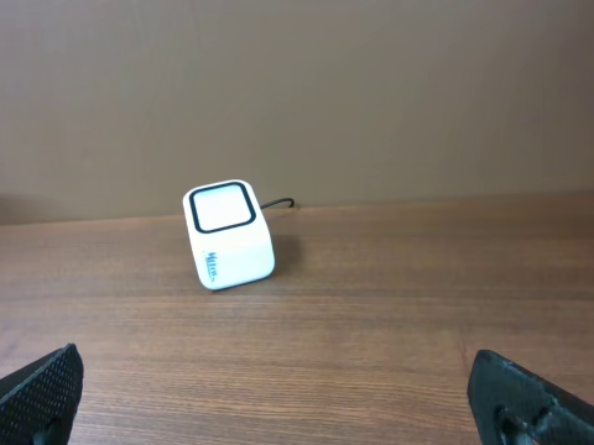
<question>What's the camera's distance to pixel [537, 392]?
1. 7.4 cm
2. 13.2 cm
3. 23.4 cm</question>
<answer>1</answer>
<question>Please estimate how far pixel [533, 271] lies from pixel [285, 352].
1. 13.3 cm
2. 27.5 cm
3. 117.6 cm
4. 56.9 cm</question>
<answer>2</answer>
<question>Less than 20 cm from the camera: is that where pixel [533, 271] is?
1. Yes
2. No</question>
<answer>2</answer>
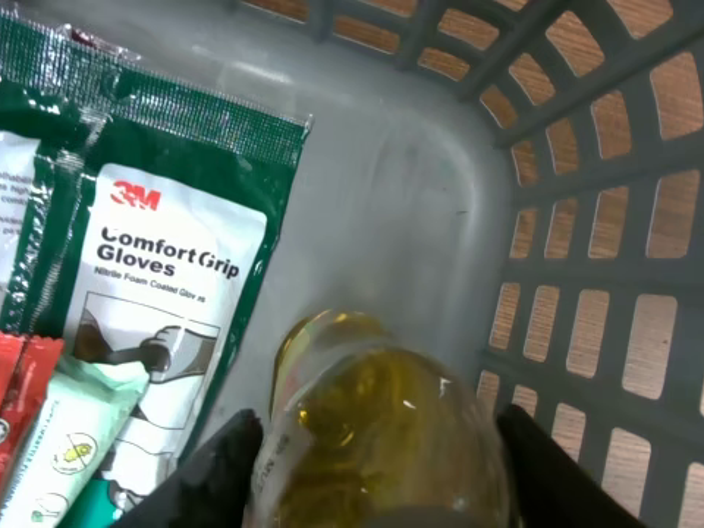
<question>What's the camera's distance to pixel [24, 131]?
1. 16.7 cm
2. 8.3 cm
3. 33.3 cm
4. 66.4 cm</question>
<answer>1</answer>
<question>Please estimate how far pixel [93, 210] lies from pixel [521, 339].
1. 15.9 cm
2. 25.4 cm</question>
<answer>1</answer>
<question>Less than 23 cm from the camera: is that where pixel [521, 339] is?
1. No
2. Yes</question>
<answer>2</answer>
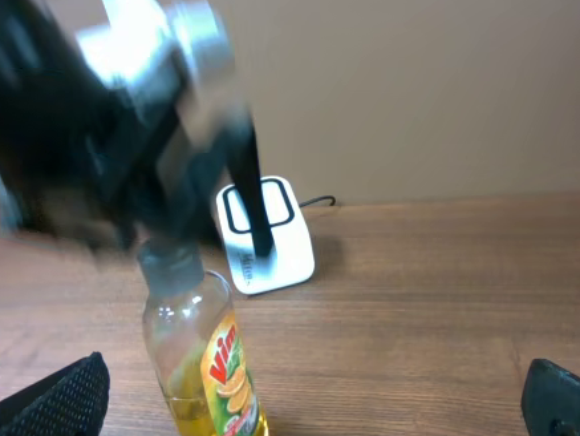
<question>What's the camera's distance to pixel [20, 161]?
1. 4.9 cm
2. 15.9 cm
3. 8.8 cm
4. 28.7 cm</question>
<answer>2</answer>
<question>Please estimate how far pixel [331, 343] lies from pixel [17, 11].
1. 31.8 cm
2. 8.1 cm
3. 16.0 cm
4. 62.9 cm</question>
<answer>1</answer>
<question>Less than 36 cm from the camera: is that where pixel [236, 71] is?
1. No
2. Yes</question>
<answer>1</answer>
